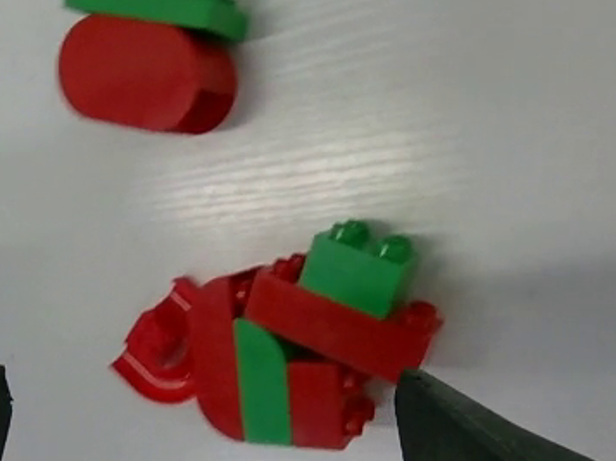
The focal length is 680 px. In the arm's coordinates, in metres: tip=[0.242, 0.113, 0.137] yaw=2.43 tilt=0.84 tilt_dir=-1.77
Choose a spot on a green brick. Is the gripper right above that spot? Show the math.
Green brick: pixel (201, 9)
Where the gripper would land: (337, 318)
Error right in the image: about -0.052 m
Error up in the image: about 0.103 m
Image right, in the arm's axes = (cos(yaw), sin(yaw)) = (cos(2.43), sin(2.43)) = (-0.757, 0.653)
Image up, in the arm's axes = (-sin(yaw), cos(yaw)) = (-0.653, -0.757)
Move = error right * image right + error up * image up = -0.052 * (-0.757, 0.653) + 0.103 * (-0.653, -0.757) = (-0.028, -0.112) m
Target = tip + move = (0.242, 0.113) + (-0.028, -0.112) = (0.214, 0.001) m
Distance to move = sqrt((-0.028)^2 + (-0.112)^2) = 0.115 m
Lined up (within 0.02 m)? 0.115 >= 0.02, so no
